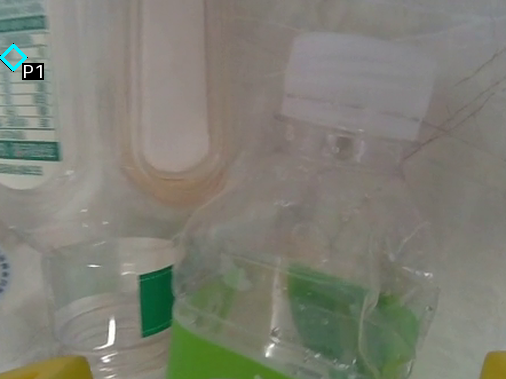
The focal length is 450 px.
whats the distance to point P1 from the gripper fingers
9.2 cm.
